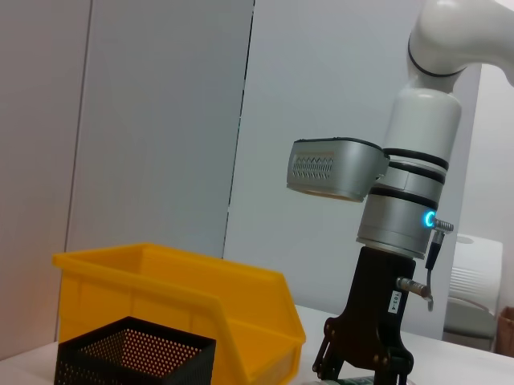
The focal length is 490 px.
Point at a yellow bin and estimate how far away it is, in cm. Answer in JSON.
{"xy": [238, 305], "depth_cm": 52.4}
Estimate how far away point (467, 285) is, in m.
2.450
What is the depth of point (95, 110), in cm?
56.9
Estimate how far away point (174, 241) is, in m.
0.767
